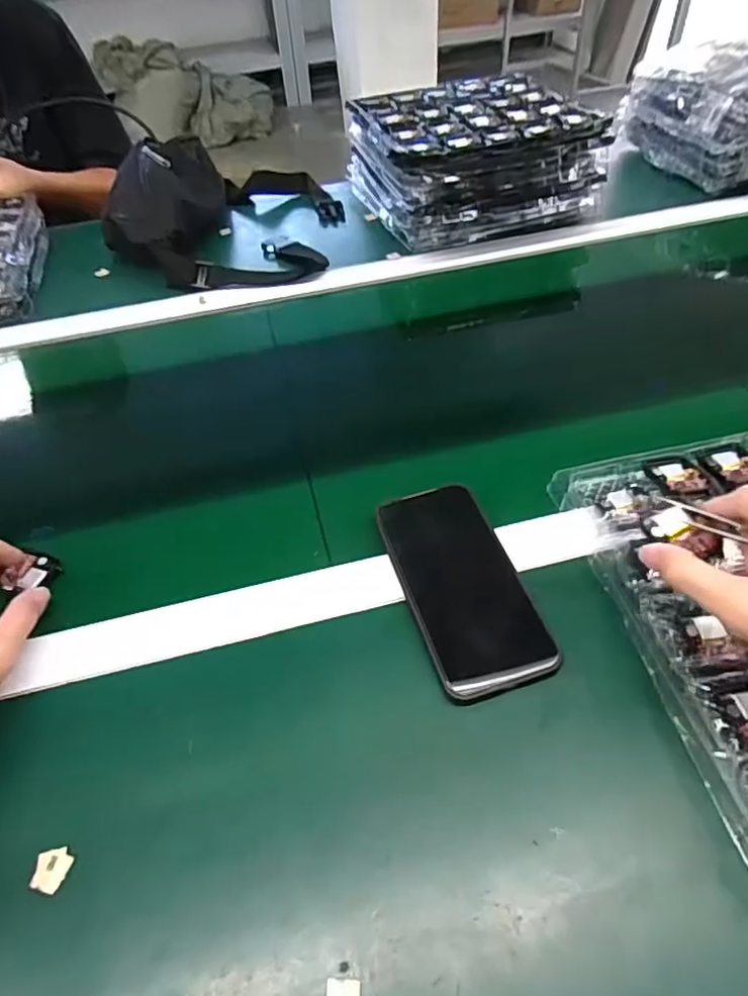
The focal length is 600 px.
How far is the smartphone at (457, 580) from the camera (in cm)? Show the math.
Opposite edges: (426, 491), (509, 690)
Real size parallel to the image plane ≈ 14.9 cm
Size in pixels = sqrt((509 - 426)^2 + (690 - 491)^2) = 216 px
Distance from the camera = focal length * real size / size in pixels = 600 * 14.9 / 216 = 41.4 cm
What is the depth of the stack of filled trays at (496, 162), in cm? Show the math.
Opposite edges: (350, 184), (614, 132)
Real size parallel to the image plane ≈ 37.3 cm
Size in pixels = sqrt((614 - 350)^2 + (184 - 132)^2) = 269 px
Distance from the camera = focal length * real size / size in pixels = 600 * 37.3 / 269 = 83.2 cm
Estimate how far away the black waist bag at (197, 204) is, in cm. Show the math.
Opposite edges: (109, 194), (329, 262)
Real size parallel to the image plane ≈ 31.3 cm
Size in pixels = sqrt((329 - 109)^2 + (262 - 194)^2) = 230 px
Distance from the camera = focal length * real size / size in pixels = 600 * 31.3 / 230 = 81.7 cm
